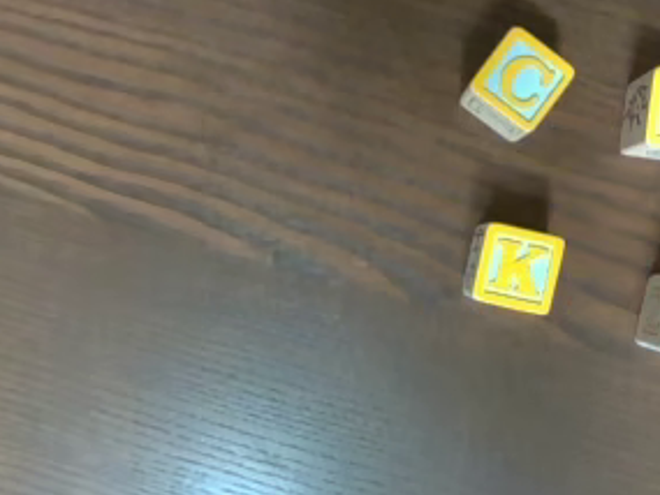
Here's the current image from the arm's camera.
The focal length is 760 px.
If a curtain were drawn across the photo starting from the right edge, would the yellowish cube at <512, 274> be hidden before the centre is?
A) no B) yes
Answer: B
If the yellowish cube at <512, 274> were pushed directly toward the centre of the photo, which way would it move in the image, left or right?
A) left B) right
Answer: A
